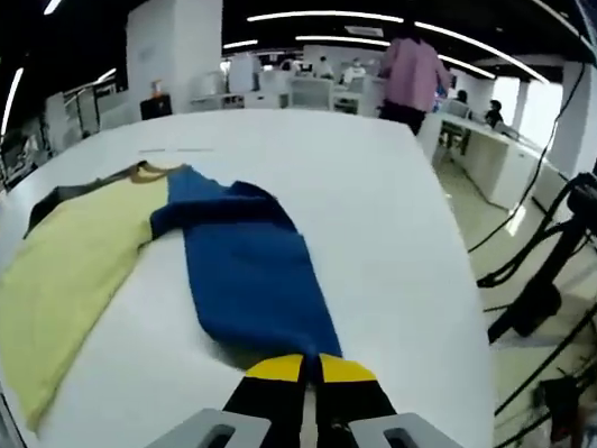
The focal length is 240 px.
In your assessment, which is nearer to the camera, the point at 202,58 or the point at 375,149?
the point at 375,149

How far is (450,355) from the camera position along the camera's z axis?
12.2 cm

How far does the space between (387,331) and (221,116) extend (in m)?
0.94

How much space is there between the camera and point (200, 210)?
0.773ft

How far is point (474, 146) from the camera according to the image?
229.5 cm

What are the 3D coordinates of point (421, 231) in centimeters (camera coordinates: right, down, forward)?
(13.6, 0.7, 23.9)

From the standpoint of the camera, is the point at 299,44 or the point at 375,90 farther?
the point at 299,44

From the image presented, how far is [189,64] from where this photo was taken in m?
2.35

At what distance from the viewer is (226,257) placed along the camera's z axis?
0.634ft

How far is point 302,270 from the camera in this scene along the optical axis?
0.18 metres

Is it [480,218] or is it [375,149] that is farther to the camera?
[480,218]

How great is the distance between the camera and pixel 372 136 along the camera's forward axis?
22.70 inches

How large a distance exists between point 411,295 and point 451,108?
9.784ft

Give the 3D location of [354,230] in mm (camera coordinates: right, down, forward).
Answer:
(56, 7, 238)

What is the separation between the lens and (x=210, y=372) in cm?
11.7

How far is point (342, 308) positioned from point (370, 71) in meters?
5.90

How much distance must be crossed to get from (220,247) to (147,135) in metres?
0.79

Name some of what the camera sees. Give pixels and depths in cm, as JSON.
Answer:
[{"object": "blue sleeve", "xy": [246, 276], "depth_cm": 17.5}, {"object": "white table", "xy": [382, 226], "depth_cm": 24.5}, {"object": "brown collar", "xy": [150, 166], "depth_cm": 39.6}]
